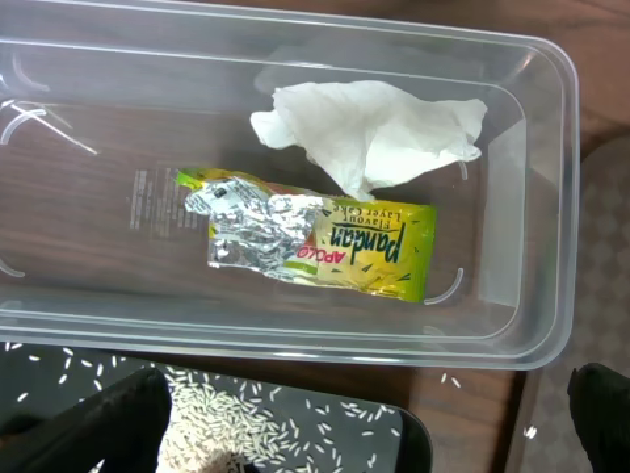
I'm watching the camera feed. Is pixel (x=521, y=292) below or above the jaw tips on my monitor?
Pixel (x=521, y=292) appears above the jaw tips in the picture.
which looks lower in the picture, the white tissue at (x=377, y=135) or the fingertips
In the picture, the fingertips appear lower than the white tissue at (x=377, y=135).
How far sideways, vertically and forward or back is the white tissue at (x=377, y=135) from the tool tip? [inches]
Shift 0.1 inches to the right, 1.0 inches up and 5.4 inches forward.
